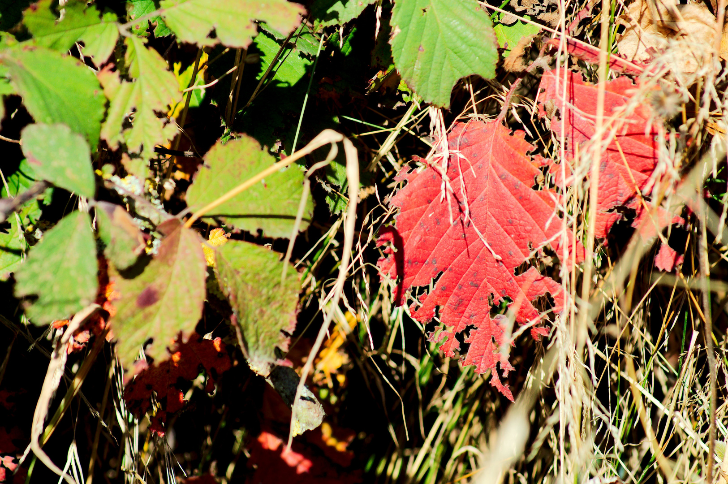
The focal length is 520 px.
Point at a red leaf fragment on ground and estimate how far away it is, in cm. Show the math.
Location: (464, 248)
Endpoints: (471, 364), (480, 122)
Apparent size = √((480 - 471)² + (364 - 122)²) = 242 px
Real size ≈ 8.9 cm
Distance = focal length × real size / apparent size = 520 × 8.9 / 242 = 19.1 cm
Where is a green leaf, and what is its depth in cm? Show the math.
Location: (160, 296)
Endpoints: (125, 367), (192, 230)
Apparent size = √((192 - 125)² + (367 - 230)²) = 153 px
Real size ≈ 4.0 cm
Distance = focal length × real size / apparent size = 520 × 4.0 / 153 = 13.6 cm
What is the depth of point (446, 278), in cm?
19.3
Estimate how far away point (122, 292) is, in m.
0.137
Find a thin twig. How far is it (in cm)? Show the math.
Location: (343, 271)
Endpoints: (288, 448), (356, 149)
Apparent size = √((356 - 288)² + (448 - 149)²) = 307 px
Real size ≈ 8.9 cm
Distance = focal length × real size / apparent size = 520 × 8.9 / 307 = 15.1 cm
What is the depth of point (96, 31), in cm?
15.3
